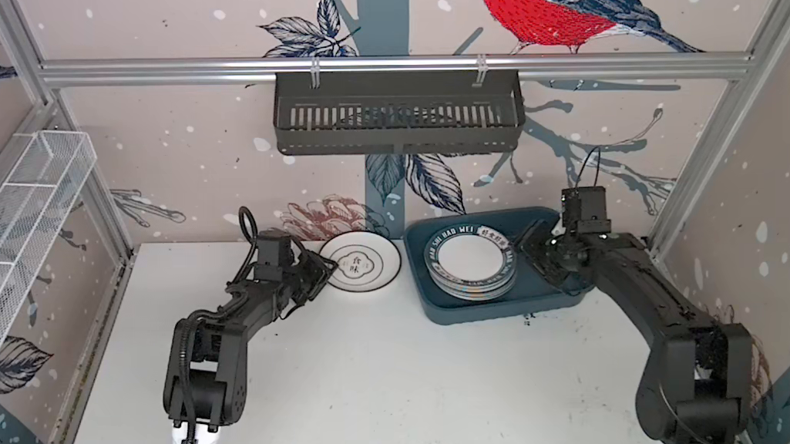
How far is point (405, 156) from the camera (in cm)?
111.9
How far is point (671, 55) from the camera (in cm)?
94.4
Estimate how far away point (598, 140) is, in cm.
108.0
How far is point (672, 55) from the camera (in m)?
0.944
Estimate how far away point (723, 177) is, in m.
1.073
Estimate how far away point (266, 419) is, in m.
0.976
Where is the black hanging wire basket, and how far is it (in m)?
(361, 113), 1.075 m
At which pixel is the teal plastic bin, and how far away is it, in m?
(440, 306), 1.076 m
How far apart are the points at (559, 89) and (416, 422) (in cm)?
64.3
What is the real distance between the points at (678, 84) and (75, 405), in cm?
123.4
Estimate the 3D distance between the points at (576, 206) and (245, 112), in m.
0.603
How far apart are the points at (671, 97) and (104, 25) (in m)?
0.978
